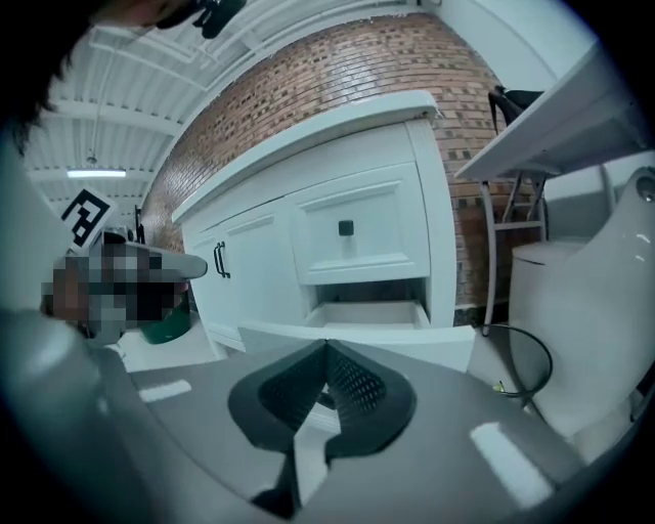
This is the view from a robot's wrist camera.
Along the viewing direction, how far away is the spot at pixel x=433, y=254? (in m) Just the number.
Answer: 0.254
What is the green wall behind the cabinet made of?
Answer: The wall behind the cabinet is not green; it is reddish-brown brick.
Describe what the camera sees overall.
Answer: A gripper with dark, textured fingers is in front of a white cabinet with black hardware, whose lower drawer is pulled open. A brick wall stands behind it, with a white table and a glossy white object to the right. Part of the left side is pixelated, below a white ceiling with a lit strip light.
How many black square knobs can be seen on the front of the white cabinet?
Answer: There is one black square knob.
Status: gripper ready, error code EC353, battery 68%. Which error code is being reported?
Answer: EC353
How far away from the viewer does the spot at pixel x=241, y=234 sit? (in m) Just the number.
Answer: 0.422
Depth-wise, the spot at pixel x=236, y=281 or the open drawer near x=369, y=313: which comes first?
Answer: open drawer near x=369, y=313
